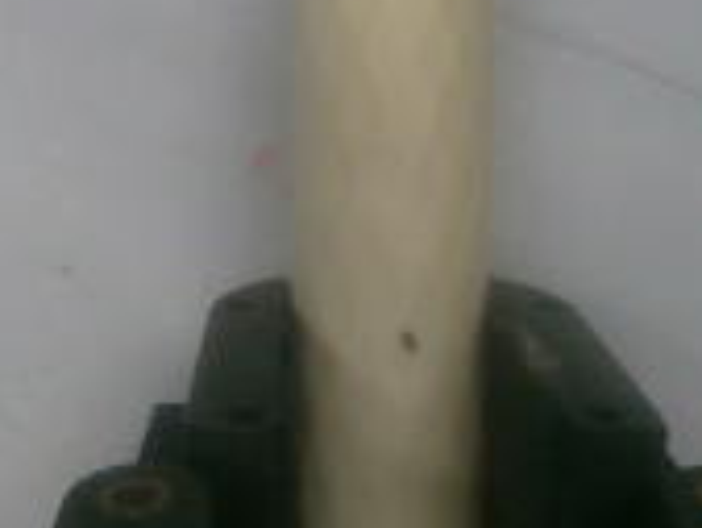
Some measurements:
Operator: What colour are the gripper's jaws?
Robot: Black or very dark
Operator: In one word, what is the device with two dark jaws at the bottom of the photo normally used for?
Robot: Gripping
Operator: Out of point (x=525, y=305) and point (x=675, y=521), which is closer in?
Robot: For point (x=525, y=305) versus point (x=675, y=521), closer to the camera is point (x=675, y=521).
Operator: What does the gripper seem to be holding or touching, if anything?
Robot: A long cream bar or handle
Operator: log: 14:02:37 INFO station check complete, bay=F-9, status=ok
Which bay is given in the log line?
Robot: The bay given in the log line is F-9.
